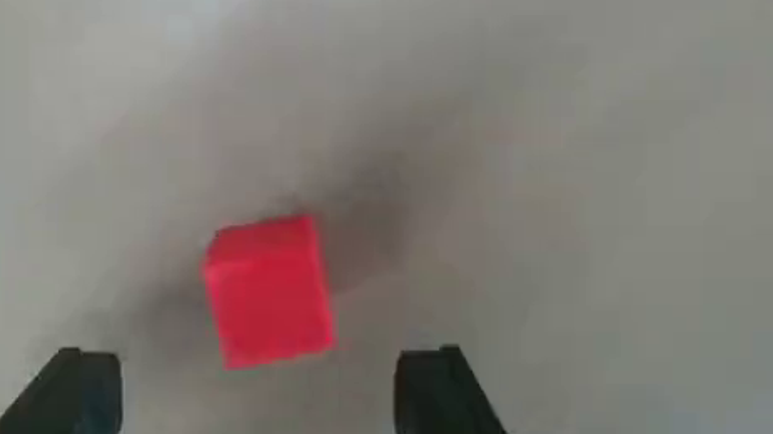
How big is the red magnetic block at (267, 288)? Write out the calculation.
Actual size ≈ 4.7 cm
Endpoints: (255, 222), (280, 359)
Apparent size = √((280 − 255)² + (359 − 222)²) = 139 px
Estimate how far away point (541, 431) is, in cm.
24.6
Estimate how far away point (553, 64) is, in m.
0.22
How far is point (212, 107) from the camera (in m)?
0.22
